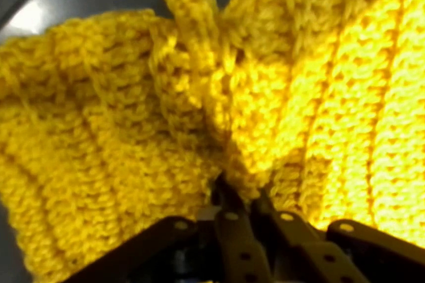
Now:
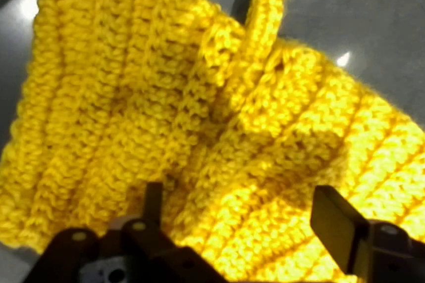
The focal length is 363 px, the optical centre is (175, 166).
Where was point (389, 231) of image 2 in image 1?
on the gripper
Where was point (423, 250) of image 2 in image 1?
on the gripper
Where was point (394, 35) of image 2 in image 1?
out of view
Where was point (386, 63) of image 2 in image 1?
out of view
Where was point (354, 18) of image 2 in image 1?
out of view
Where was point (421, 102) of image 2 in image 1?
out of view
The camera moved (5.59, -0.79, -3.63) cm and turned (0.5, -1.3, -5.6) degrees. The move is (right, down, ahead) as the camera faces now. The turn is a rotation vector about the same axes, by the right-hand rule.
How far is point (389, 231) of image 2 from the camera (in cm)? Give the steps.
Match in image 1: it moves with the camera, so can't triangulate
Estimated depth ≈ 12.0 cm
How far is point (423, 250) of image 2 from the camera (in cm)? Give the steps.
Match in image 1: it moves with the camera, so can't triangulate
Estimated depth ≈ 11.8 cm
